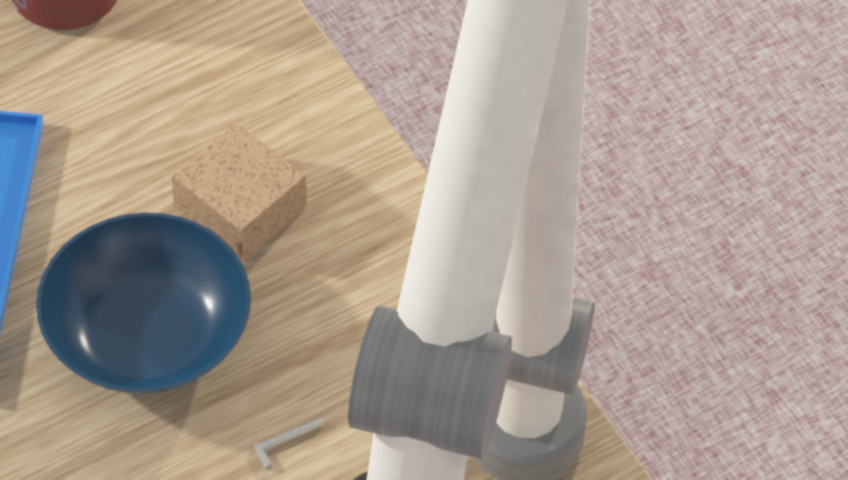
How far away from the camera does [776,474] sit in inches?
108.72

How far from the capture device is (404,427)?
57.99 inches

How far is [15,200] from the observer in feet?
7.07

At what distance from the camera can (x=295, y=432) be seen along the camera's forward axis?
2.05 meters

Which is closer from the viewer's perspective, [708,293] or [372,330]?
[372,330]

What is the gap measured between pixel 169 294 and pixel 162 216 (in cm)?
5.3

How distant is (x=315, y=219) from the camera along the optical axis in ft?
7.07

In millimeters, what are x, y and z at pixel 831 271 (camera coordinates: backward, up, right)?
(-2885, -29, 375)

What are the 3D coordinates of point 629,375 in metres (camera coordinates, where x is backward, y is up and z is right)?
(-2.817, -0.122, 0.185)

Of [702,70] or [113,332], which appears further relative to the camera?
[702,70]

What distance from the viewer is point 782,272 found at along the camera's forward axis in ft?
9.46

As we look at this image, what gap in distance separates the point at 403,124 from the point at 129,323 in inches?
35.62

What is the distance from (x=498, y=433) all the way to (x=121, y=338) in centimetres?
26.7

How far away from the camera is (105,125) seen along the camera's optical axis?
2.20 m

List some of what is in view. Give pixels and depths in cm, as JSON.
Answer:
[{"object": "hex key", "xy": [281, 439], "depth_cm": 205.0}]

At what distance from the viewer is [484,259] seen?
147.0 centimetres

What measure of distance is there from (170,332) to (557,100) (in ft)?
1.72

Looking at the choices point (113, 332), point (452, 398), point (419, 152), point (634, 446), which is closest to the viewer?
point (452, 398)
